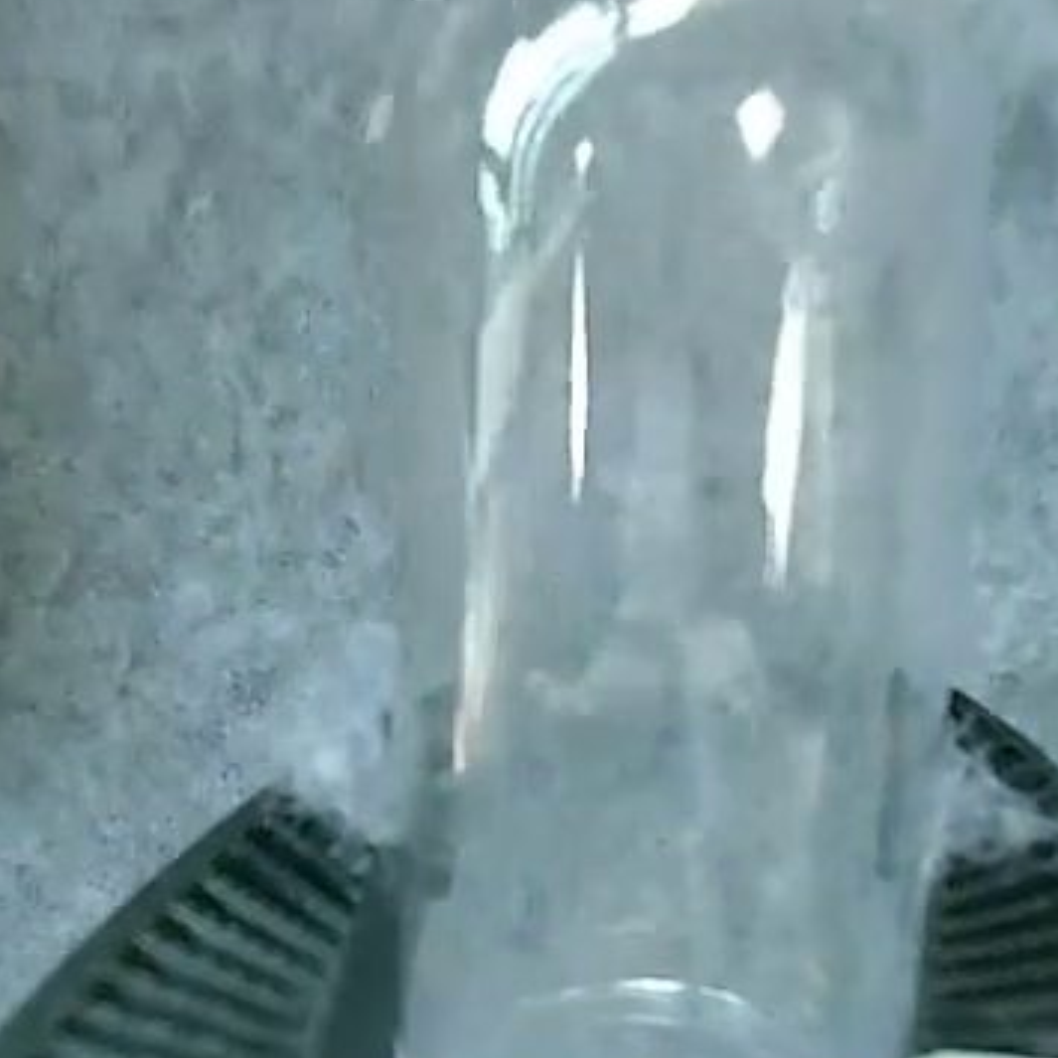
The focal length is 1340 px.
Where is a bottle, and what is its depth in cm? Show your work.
Location: (683, 150)
Edges: (397, 524), (967, 524)
Apparent size = 967 − 397 = 570 px
True size ≈ 7.0 cm
Depth = focal length × true size / apparent size = 1340 × 7.0 / 570 = 16.5 cm
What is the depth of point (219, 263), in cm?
18.3
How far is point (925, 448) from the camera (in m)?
0.155
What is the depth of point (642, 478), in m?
0.157
